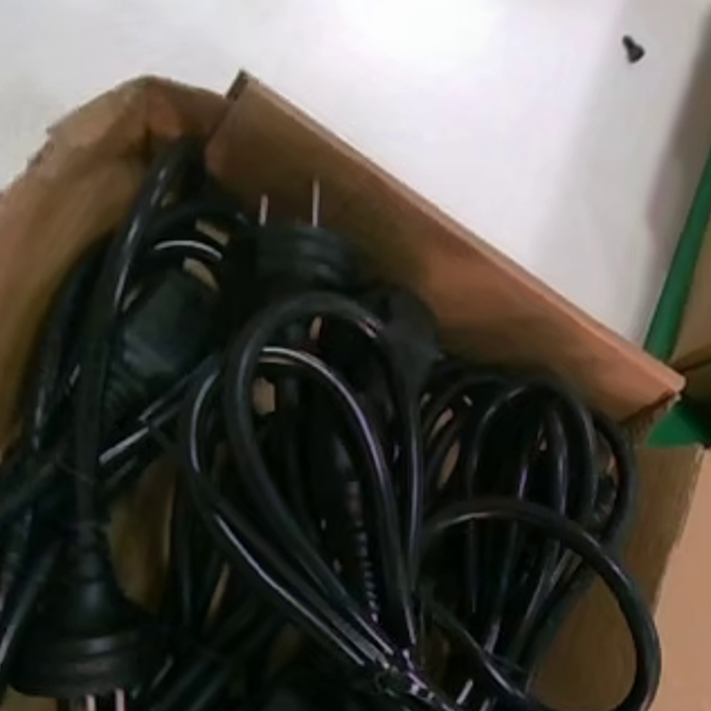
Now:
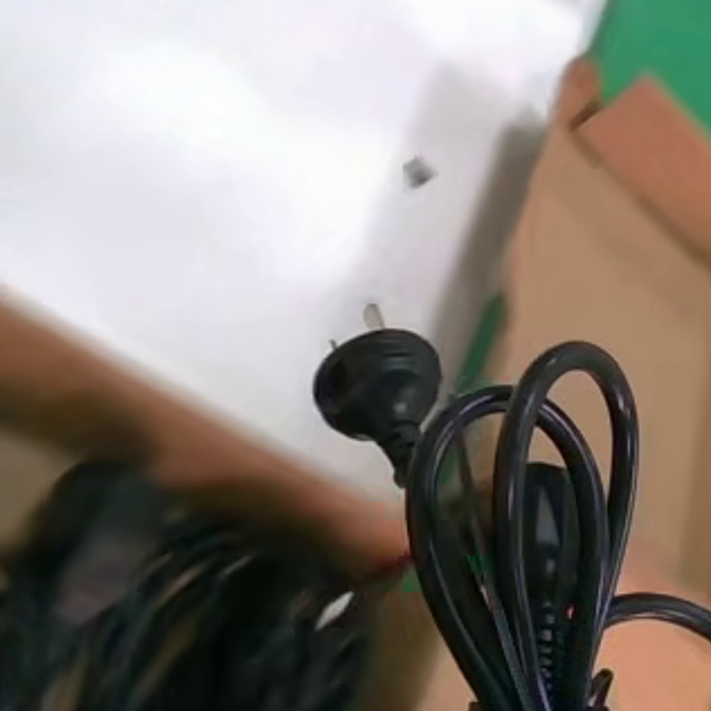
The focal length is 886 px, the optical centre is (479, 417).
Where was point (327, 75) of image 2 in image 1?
out of view
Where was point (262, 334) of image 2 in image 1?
[498, 196]
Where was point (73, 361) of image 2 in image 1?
[371, 184]
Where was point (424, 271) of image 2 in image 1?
[640, 145]
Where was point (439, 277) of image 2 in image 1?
[655, 152]
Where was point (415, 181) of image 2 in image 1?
[632, 56]
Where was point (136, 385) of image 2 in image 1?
[427, 211]
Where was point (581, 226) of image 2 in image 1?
out of view
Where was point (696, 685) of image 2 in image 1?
out of view
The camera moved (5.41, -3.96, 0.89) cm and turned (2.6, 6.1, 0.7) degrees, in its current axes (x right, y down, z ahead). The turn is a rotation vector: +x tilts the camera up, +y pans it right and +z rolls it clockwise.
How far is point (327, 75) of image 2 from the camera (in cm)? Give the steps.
In image 1: out of view, so can't triangulate
Depth ≈ 40.4 cm
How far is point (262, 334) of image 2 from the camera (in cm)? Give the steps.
In image 1: (498, 196)
Lens distortion: small
Corrected for the turn = (498, 196) rotated by (-2.6, -6.1, -0.7) degrees = (401, 238)
Disparity in x = 401 - 262 = 139 px
Pixels from centre = 401 - 479 = -78 px
Depth = (focal length * move right - pixels from centre * move ahead) / disparity = (886 * 5.41 - (-78) * 0.89) / 139 = (4793.26 - (-69.42)) / 139 = 4862.68 / 139 = 35.0 cm
